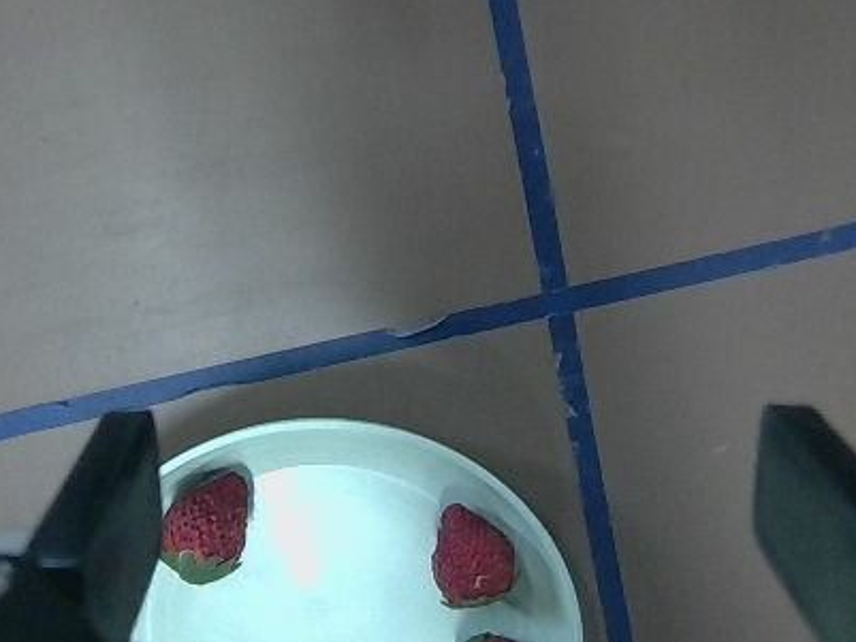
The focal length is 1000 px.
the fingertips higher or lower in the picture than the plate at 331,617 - Higher.
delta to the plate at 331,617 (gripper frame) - Left 3.6 cm, down 17.1 cm and forward 19.8 cm.
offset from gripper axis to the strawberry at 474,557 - Right 1.7 cm and down 13.0 cm.
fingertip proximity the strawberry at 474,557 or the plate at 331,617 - The strawberry.
